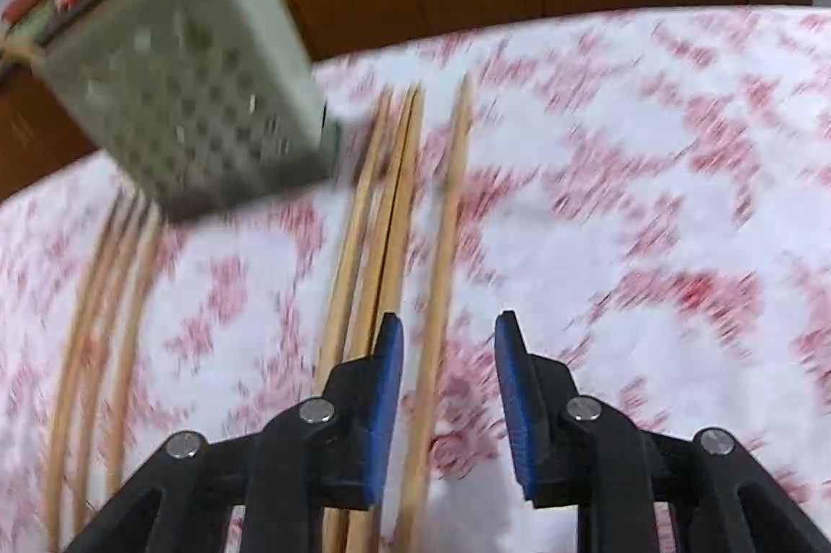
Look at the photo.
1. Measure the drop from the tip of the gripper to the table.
0.036 meters.
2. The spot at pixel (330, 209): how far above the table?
0.000 meters.
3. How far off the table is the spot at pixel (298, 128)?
0.038 meters.
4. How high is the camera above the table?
0.156 meters.
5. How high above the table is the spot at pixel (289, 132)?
0.037 meters.
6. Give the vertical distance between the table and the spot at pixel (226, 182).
0.019 meters.
